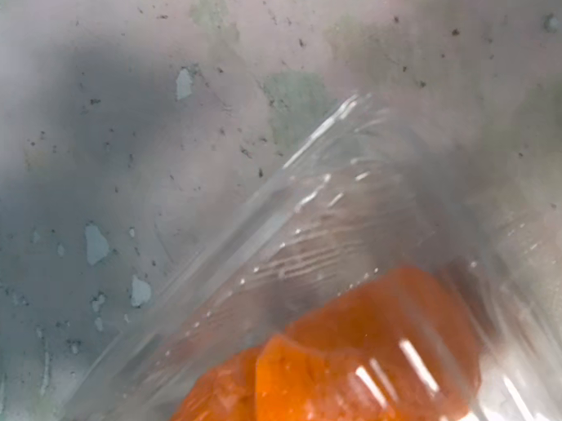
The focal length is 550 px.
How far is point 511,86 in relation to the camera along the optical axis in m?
0.134

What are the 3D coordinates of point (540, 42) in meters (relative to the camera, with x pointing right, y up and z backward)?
(0.065, 0.040, -0.126)

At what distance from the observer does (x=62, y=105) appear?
296mm

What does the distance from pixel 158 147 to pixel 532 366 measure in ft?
0.555

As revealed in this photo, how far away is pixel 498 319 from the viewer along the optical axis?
0.488ft

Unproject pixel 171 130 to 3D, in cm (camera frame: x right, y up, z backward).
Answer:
(-4.0, 3.1, -24.1)

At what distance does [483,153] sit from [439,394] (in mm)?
61

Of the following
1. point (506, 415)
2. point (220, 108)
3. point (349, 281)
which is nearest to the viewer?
point (506, 415)

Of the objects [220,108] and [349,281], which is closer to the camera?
[349,281]

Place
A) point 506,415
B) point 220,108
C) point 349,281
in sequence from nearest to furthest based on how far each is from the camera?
point 506,415 → point 349,281 → point 220,108

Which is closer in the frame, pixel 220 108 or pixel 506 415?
pixel 506 415

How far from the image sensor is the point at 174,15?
22.7 cm

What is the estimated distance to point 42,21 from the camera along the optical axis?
0.295 m

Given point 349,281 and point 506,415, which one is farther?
point 349,281

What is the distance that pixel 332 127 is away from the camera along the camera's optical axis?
7.14 inches

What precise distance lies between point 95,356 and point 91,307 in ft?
0.078

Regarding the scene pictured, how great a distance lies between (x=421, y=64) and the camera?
153 millimetres

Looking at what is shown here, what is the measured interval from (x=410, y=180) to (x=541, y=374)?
0.209ft

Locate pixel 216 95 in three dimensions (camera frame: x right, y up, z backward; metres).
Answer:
(-0.021, 0.040, -0.219)

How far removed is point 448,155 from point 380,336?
5.0cm

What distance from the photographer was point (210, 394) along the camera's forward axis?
0.582ft

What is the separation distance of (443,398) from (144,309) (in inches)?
6.58

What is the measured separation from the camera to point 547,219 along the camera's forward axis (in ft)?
0.440
